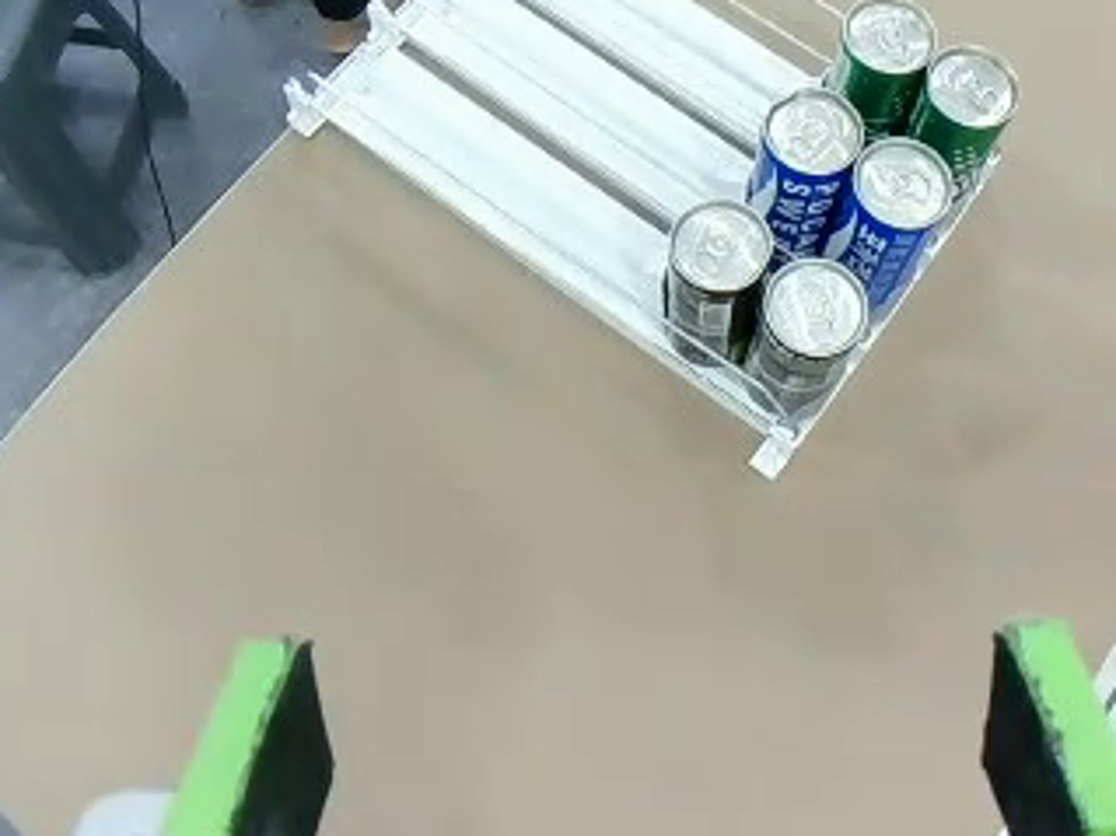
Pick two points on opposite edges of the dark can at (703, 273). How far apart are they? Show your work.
True span ≈ 4.5 cm
Endpoints: (671, 266), (760, 287)
Apparent span = sqrt((760 - 671)^2 + (287 - 266)^2) = 91 px
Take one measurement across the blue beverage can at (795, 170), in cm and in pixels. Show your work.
True span ≈ 4.8 cm
Endpoints: (757, 159), (848, 186)
Apparent span = sqrt((848 - 757)^2 + (186 - 159)^2) = 95 px
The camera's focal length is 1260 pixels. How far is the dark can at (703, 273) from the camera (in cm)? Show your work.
Distance from the camera = focal length * true span / apparent span = 1260 * 4.5 / 91 = 62.3 cm
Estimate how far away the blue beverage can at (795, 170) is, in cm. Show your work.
Distance from the camera = focal length * true span / apparent span = 1260 * 4.8 / 95 = 63.7 cm
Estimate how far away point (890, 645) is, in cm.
67.1
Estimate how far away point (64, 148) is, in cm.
147.7
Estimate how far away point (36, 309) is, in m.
1.659
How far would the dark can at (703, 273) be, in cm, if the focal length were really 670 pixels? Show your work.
Distance from the camera = focal length * true span / apparent span = 670 * 4.5 / 91 = 33.1 cm
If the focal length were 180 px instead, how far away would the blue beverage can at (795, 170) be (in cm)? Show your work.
Distance from the camera = focal length * true span / apparent span = 180 * 4.8 / 95 = 9.1 cm
